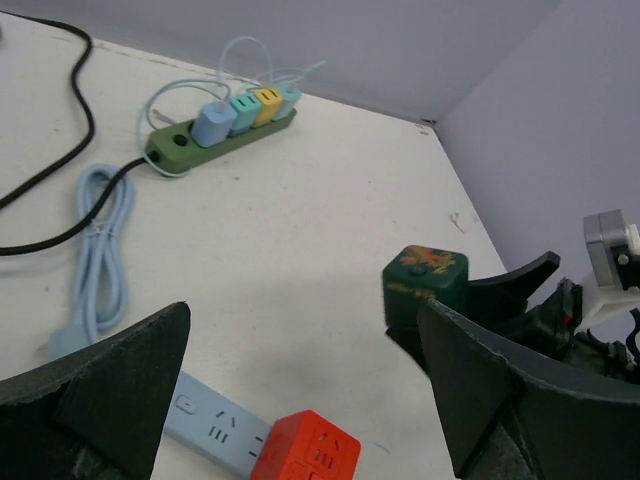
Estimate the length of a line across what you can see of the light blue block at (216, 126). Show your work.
Real span ≈ 4.0 cm
Edges: (198, 116), (228, 133)
Span in pixels = √((228 − 198)² + (133 − 116)²) = 34 px
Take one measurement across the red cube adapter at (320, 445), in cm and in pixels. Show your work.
Real span ≈ 7.9 cm
Edges: (265, 445), (359, 445)
Span in pixels = 359 − 265 = 94 px
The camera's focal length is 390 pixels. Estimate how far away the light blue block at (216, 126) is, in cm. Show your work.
Distance from the camera = focal length × real span / span in pixels = 390 × 4.0 / 34 = 45.9 cm
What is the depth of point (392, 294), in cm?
29.3
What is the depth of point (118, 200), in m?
0.393
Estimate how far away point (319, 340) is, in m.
0.454
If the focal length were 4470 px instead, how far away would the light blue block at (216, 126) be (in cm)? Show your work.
Distance from the camera = focal length × real span / span in pixels = 4470 × 4.0 / 34 = 525.9 cm
